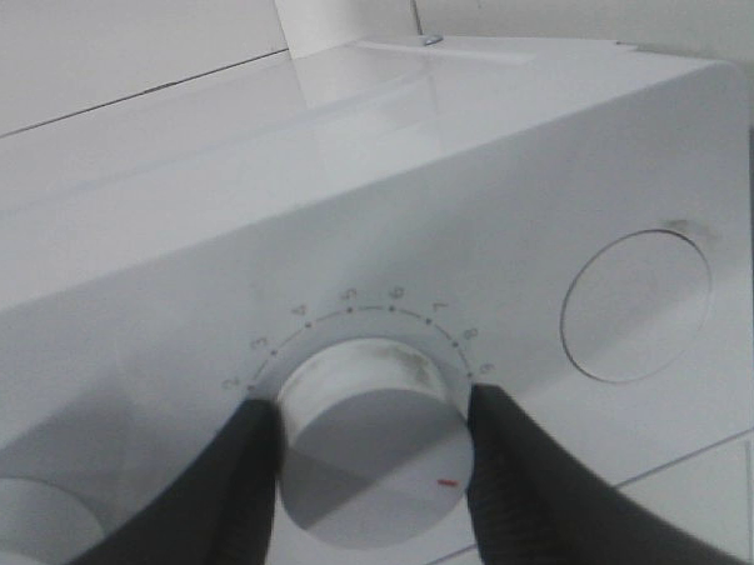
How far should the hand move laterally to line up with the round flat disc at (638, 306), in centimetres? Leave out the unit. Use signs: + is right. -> +6.0
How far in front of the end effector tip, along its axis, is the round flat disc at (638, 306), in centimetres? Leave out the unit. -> 2.0
